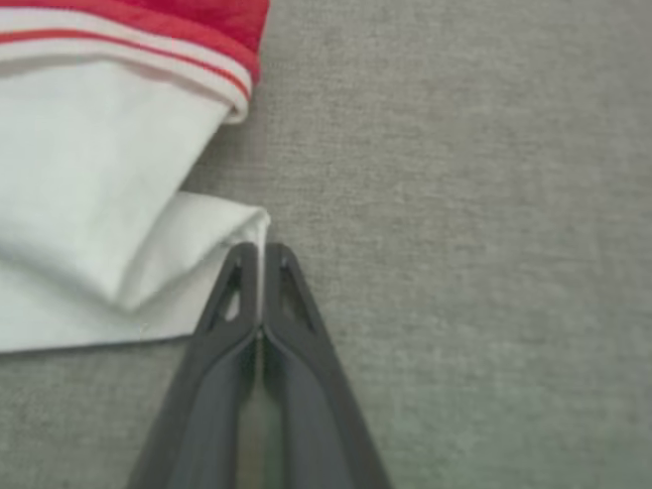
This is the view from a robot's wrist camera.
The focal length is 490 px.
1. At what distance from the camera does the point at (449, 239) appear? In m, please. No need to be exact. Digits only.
0.11
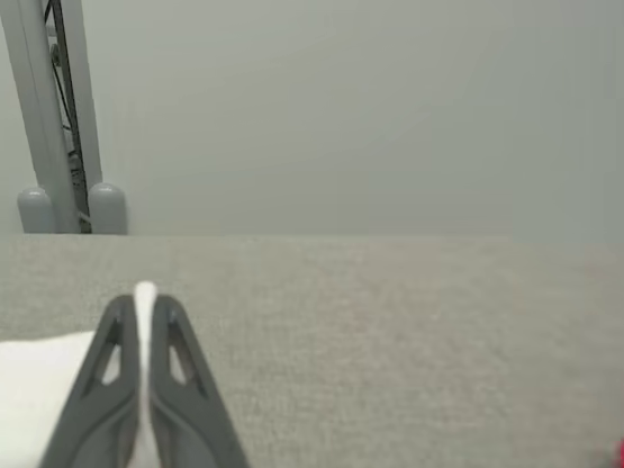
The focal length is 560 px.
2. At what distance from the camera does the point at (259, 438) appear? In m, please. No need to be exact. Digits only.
0.18
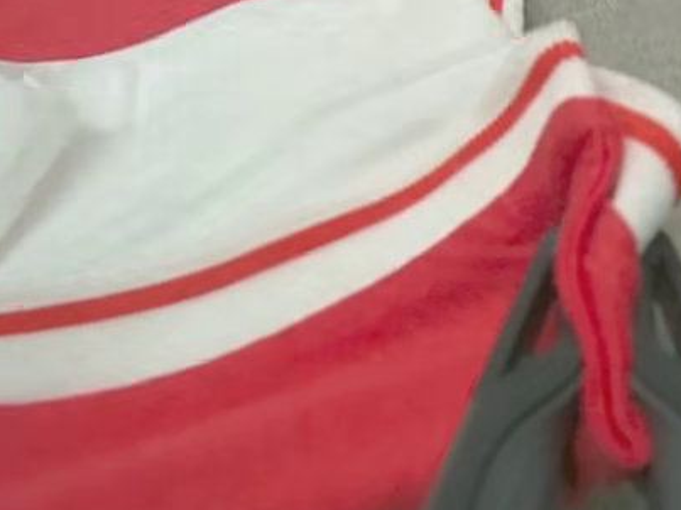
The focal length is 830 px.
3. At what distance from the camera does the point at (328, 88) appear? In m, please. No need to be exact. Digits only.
0.18
